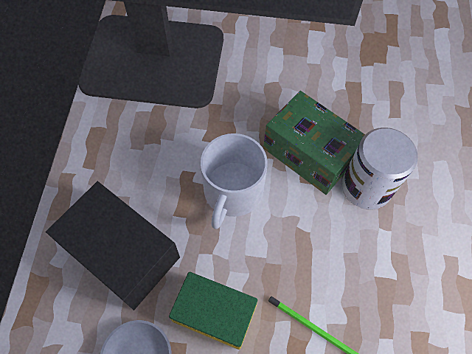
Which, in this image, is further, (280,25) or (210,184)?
(280,25)

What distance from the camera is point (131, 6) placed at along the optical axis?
2.238 ft

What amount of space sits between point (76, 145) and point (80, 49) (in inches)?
40.17

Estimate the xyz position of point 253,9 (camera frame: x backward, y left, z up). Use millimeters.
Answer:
(-643, -24, 232)

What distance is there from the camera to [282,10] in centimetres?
63.9

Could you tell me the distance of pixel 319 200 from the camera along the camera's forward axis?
26.48 inches

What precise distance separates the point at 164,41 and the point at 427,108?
434mm

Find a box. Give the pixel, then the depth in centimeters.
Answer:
[312,141], 63.7 centimeters

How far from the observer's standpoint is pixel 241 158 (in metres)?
0.679

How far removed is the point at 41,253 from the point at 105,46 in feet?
1.176

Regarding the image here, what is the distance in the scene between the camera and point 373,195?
61.8 centimetres

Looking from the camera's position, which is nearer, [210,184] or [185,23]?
[210,184]

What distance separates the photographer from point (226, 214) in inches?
25.92

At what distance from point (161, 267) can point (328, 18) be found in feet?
1.325

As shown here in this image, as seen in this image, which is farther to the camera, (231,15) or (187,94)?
(231,15)

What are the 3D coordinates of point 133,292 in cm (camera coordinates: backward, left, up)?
(-55.7, 12.2, -13.8)

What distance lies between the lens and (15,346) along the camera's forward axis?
583mm

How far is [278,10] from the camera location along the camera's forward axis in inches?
25.19
